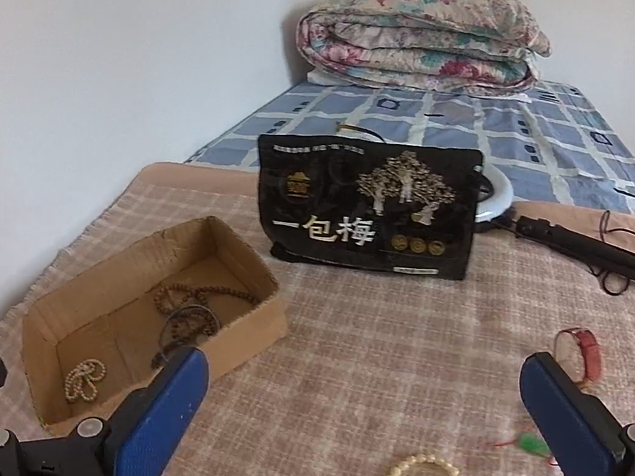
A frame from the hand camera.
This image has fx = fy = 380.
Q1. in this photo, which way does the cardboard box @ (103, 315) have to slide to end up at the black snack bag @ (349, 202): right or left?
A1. right

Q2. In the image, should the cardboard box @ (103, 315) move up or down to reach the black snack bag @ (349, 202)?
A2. up

